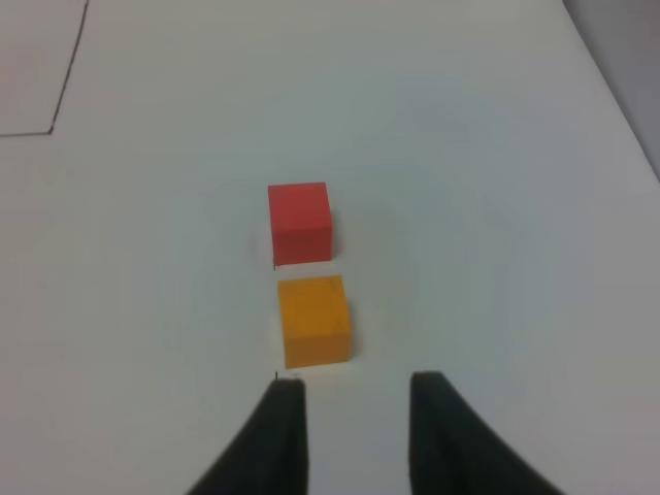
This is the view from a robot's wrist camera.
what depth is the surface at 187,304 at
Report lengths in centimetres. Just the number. 40.7
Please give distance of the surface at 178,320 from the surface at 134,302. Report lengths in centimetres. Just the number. 3.2
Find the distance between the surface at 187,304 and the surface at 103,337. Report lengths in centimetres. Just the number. 5.3
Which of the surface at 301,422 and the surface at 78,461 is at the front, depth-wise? surface at 301,422
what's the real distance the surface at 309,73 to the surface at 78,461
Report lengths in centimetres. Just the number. 37.3
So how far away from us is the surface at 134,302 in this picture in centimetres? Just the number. 40.6
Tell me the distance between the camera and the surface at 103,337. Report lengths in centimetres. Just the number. 38.9
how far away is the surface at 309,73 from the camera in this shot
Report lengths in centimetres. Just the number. 56.9
